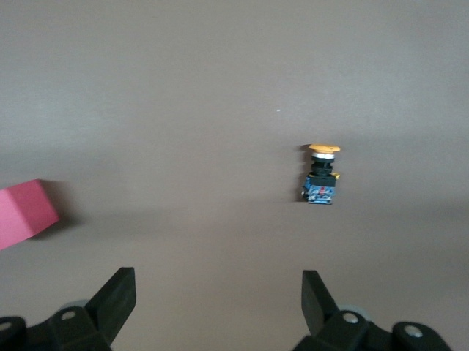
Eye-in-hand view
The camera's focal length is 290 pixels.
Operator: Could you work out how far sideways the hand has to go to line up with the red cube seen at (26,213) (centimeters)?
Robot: 22.1 centimeters to the left
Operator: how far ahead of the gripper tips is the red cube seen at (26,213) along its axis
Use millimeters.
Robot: approx. 145 millimeters
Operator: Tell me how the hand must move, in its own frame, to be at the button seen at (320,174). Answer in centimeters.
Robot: 12.0 centimeters to the right, 4.9 centimeters up, 21.3 centimeters forward
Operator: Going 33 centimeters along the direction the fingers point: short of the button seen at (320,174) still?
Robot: no
